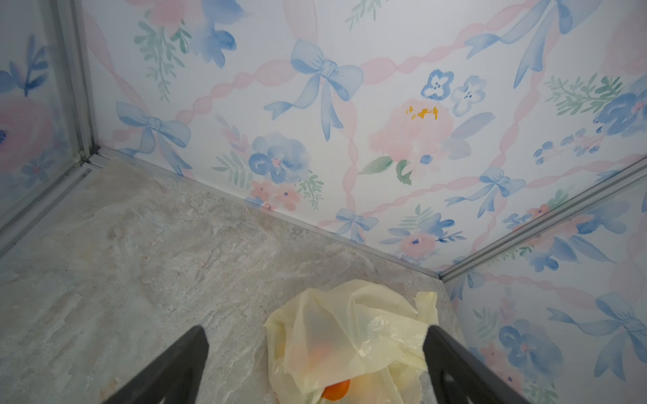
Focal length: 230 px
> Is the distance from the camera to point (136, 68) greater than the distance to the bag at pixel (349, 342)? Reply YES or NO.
YES
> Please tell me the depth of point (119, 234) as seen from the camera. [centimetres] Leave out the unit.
42.3
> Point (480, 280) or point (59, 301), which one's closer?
point (59, 301)
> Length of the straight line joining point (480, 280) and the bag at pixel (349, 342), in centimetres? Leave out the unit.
73.2
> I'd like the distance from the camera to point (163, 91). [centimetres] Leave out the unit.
45.0
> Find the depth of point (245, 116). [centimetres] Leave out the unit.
49.0
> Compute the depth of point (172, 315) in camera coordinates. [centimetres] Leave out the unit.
39.4
